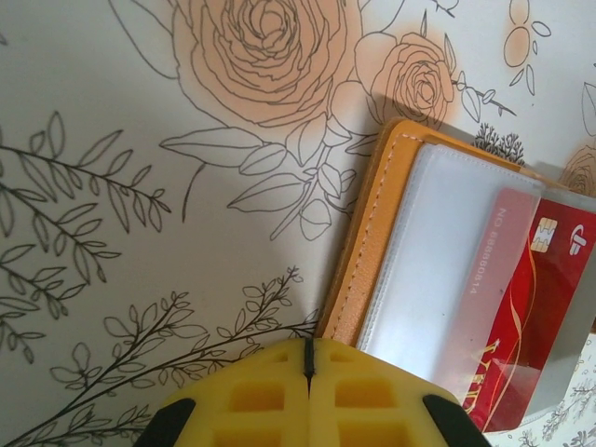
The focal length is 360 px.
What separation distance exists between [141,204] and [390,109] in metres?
0.06

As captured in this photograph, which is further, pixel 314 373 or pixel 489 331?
pixel 489 331

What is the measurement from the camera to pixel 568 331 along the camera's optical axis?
134 millimetres

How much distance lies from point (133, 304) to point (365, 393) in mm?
48

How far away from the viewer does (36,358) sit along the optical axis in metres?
0.06

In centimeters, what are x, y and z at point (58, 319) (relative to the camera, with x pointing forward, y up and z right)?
(6.3, -1.7, -4.3)

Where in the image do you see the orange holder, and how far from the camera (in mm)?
(368, 252), 89 mm

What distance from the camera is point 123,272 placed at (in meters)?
0.07

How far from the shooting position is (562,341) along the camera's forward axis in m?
0.13

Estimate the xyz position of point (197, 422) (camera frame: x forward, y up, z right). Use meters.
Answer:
(0.057, -0.031, -0.016)

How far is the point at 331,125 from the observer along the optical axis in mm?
82

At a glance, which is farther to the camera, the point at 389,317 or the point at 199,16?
the point at 389,317

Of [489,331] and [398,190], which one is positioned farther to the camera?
[489,331]

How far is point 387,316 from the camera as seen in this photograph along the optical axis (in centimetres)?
9.6

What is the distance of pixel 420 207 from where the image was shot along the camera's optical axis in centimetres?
9.0

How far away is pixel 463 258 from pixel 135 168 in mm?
86

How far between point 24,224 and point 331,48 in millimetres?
66

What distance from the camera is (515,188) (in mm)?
103
